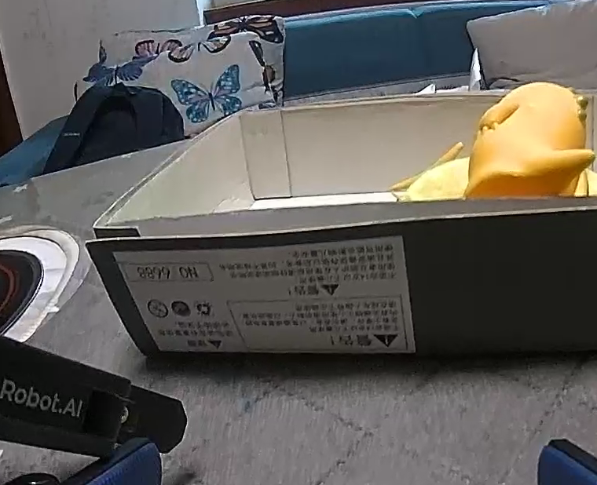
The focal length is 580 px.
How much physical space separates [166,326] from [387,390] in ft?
0.334

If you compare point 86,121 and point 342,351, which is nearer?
point 342,351

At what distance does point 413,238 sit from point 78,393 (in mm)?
129

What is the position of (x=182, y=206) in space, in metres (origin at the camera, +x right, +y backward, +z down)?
(-0.065, -0.325, -0.021)

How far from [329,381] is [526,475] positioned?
93mm

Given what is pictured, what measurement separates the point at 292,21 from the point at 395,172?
65.92 inches

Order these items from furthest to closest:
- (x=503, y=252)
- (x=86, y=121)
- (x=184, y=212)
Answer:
(x=86, y=121) → (x=184, y=212) → (x=503, y=252)

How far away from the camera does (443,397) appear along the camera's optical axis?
217 millimetres

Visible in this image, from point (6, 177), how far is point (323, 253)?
4.534 feet

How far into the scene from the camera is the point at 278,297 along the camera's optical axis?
0.230 meters

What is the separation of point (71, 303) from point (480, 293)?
250 mm

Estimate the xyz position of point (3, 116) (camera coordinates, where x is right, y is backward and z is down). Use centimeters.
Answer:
(-115.5, -205.3, -51.3)

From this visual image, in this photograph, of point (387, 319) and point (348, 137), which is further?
point (348, 137)

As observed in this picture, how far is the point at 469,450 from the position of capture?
0.621ft

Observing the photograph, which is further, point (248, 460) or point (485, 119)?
point (485, 119)

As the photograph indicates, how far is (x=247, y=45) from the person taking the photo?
1.696 meters

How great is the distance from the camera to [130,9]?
1.963 metres

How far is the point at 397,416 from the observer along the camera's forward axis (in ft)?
0.698

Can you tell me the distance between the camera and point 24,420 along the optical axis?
0.103 meters

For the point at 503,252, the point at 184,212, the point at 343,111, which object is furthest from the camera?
the point at 343,111

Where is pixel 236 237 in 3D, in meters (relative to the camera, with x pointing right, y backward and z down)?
(-0.023, -0.216, -0.002)

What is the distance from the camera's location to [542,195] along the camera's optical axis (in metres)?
0.199

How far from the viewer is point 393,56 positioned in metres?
1.889
